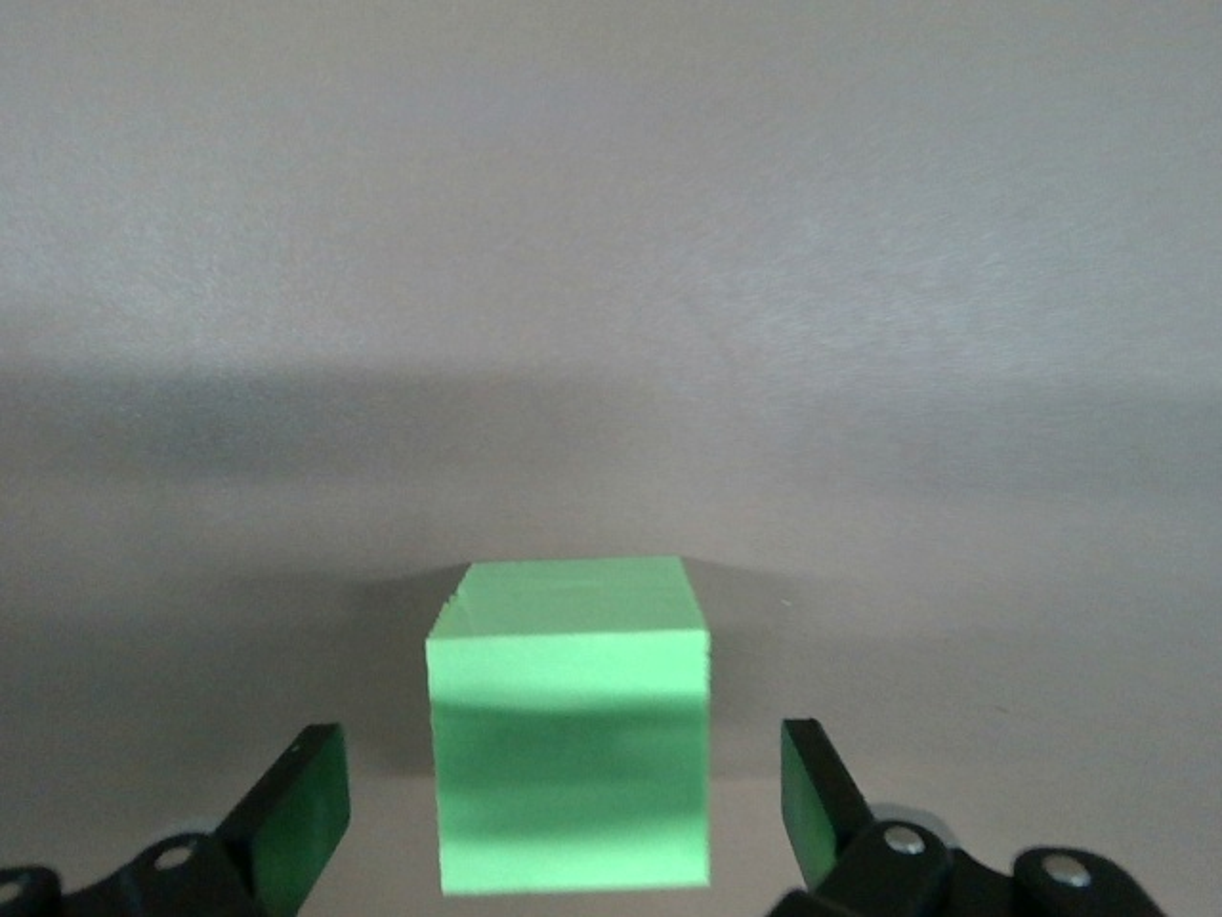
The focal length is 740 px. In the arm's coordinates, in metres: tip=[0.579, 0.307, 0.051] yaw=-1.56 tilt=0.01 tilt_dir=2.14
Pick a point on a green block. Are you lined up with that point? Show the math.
Green block: at (566, 744)
Where the gripper would land: (567, 730)
Offset right in the image ≈ 0.000 m
Offset up in the image ≈ -0.001 m
Image right, in the arm's axes = (cos(yaw), sin(yaw)) = (cos(-1.56), sin(-1.56)) = (0.011, -1.000)
Image up, in the arm's axes = (-sin(yaw), cos(yaw)) = (1.000, 0.011)
Move = offset right · image right + offset up · image up = 0.000 · (0.011, -1.000) + (-0.001) · (1.000, 0.011) = (-0.001, 0.000) m
Goal = tip + move = (0.579, 0.307) + (-0.001, 0.000) = (0.578, 0.307) m
Length of the move = √((-0.001)² + 0.000²) = 0.001 m
Lined up (within 0.02 m)? 0.001 < 0.02, so yes
